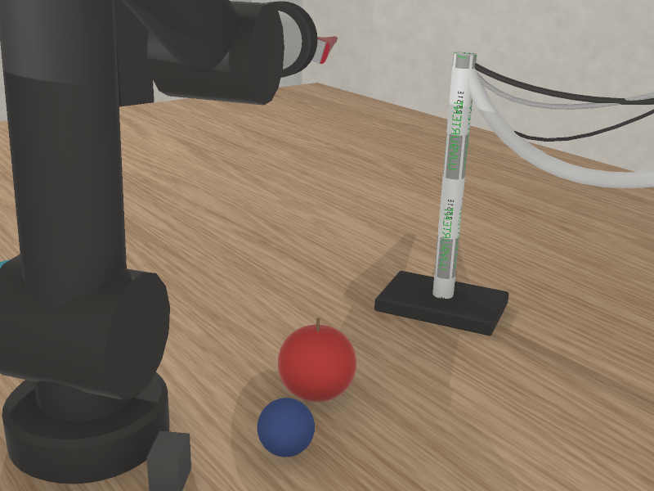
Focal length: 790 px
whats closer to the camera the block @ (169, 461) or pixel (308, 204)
The block @ (169, 461)
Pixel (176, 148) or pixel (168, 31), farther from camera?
Pixel (176, 148)
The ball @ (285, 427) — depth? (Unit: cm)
~52.4 cm
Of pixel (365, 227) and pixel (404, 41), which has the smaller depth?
Pixel (365, 227)
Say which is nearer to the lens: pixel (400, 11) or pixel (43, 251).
Pixel (43, 251)
